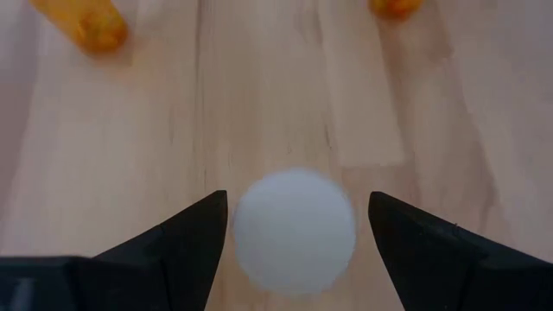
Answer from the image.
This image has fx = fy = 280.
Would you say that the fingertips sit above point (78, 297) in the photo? Yes.
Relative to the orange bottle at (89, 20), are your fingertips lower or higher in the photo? Lower.
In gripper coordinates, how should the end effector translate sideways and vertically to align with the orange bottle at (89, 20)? 13.3 centimetres left, 7.8 centimetres up.
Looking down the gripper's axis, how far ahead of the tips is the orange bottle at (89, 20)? ~10.2 centimetres.
